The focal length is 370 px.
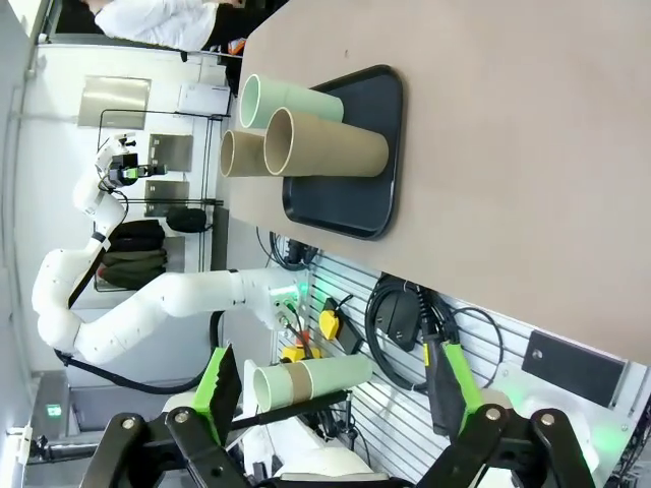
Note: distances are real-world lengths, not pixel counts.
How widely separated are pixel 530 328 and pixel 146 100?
4397 mm

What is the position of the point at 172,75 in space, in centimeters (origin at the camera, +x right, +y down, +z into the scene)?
(-182.5, -212.7, 373.6)

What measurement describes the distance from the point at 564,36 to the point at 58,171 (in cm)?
445.6

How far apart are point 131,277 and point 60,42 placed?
299.1 cm

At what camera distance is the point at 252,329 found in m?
3.474

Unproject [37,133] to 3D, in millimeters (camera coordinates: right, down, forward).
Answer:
(-3225, -1356, 3022)

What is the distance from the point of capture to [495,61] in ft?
1.133

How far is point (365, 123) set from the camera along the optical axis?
544 mm

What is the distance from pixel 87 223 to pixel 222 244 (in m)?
1.659

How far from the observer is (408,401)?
683 mm

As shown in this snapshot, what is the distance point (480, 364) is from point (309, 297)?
538mm

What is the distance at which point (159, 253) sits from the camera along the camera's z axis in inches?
149.32

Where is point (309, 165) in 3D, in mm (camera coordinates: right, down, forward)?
(-21, -112, 448)

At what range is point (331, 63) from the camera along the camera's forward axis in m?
0.623

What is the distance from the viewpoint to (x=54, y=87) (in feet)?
9.869

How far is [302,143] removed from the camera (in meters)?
0.421

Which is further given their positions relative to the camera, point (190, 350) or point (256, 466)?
point (190, 350)

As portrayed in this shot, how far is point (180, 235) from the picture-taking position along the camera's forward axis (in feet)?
13.842

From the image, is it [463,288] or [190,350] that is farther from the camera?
[190,350]

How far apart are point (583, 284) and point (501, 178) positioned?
5.58 inches

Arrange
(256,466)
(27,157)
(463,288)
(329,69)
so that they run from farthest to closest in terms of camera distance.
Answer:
(27,157) → (256,466) → (329,69) → (463,288)

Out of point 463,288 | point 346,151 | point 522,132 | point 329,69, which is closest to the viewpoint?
point 522,132

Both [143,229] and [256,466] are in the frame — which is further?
[143,229]
